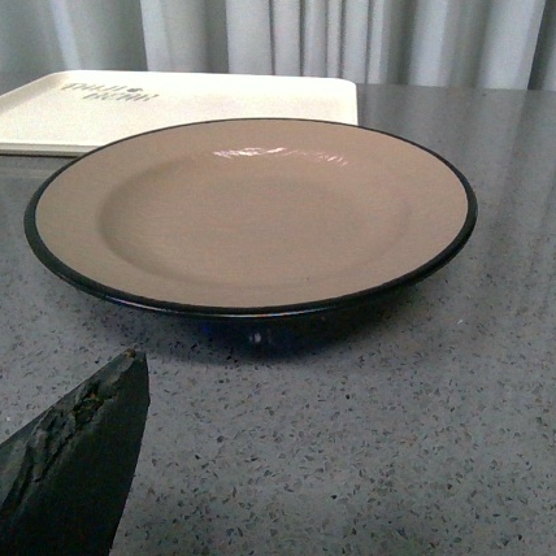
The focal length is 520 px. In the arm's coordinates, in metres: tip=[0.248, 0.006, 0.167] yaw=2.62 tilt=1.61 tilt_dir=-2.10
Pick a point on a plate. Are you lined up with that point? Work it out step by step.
Plate: pixel (235, 217)
Spot straight below the gripper: below the picture
Offset right in the picture ~ -0.051 m
Offset up in the picture ~ 0.203 m
Picture right, in the arm's axes = (cos(yaw), sin(yaw)) = (cos(2.62), sin(2.62)) = (-0.867, 0.498)
Picture up, in the arm's axes = (-sin(yaw), cos(yaw)) = (-0.498, -0.867)
Move = offset right * picture right + offset up * picture up = -0.051 * (-0.867, 0.498) + 0.203 * (-0.498, -0.867) = (-0.057, -0.201) m
Target = tip + move = (0.248, 0.006) + (-0.057, -0.201) = (0.191, -0.195) m
Distance to move = sqrt((-0.057)**2 + (-0.201)**2) = 0.209 m
Lined up (within 0.02 m)? 0.209 >= 0.02, so no
